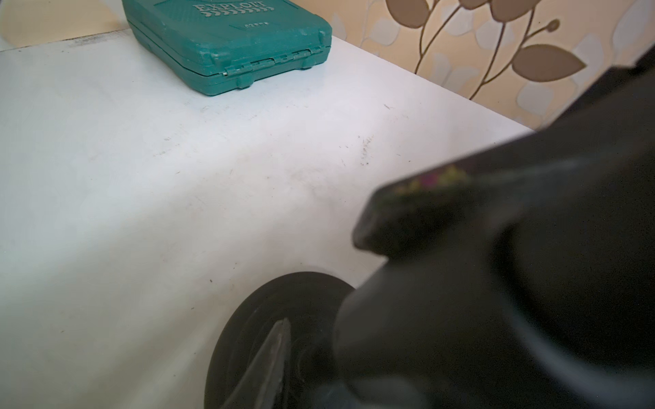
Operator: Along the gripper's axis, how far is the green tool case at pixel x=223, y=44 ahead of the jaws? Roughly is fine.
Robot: 25 centimeters
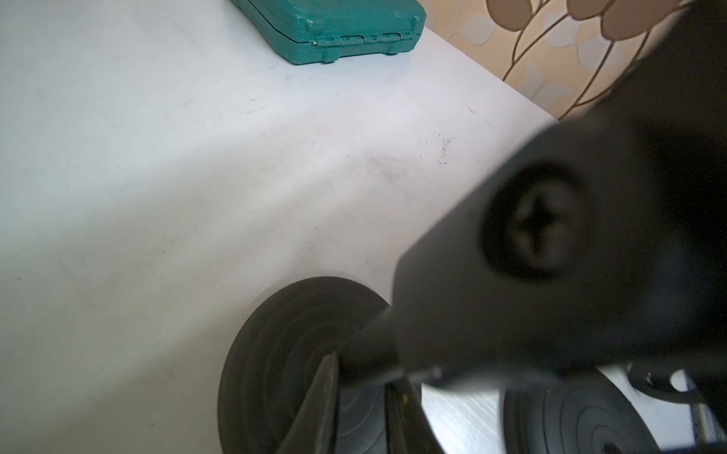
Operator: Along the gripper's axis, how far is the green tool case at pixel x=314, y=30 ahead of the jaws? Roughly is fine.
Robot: 28 centimeters
